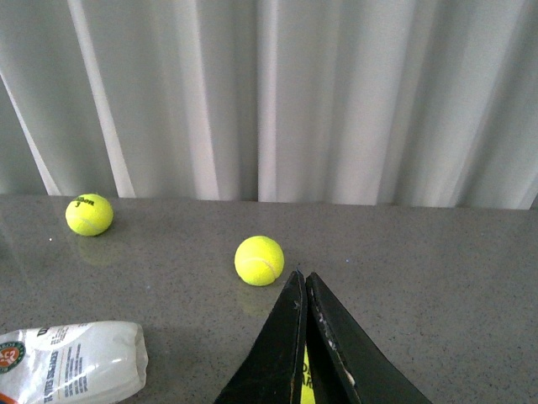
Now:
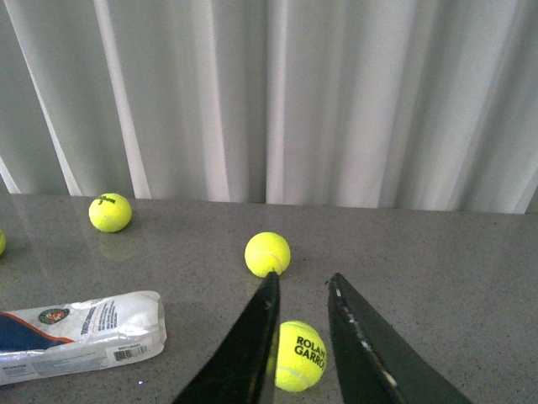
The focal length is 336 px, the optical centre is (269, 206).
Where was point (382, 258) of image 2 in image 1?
[381, 261]
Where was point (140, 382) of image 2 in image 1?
out of view
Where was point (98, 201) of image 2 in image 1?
[75, 203]
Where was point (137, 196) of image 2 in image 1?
[120, 195]
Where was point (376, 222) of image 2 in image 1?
[374, 221]
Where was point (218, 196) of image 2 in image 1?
[207, 194]
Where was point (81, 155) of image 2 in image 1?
[58, 152]
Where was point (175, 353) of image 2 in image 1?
[157, 374]
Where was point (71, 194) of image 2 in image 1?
[50, 193]
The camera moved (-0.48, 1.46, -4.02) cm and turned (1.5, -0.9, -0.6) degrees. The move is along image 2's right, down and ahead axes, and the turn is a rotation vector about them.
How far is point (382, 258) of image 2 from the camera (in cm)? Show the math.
Same point in image 1: (381, 261)
Lens distortion: small
With the camera's turn undone = (381, 261) rotated by (-1.5, 0.9, 0.6) degrees = (387, 272)
Parallax in y = 272 − 258 = 14 px
Pixels from centre = 272 − 206 = 66 px
Depth = (focal length × move down − pixels from centre × move ahead) ÷ parallax = (336 × 1.46 − 66 × (-4.02)) ÷ 14 = (490.56 − (-265.32)) ÷ 14 = 755.88 ÷ 14 = 54.0 cm
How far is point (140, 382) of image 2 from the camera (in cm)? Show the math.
Same point in image 1: out of view, so can't triangulate
Depth ≈ 35.9 cm
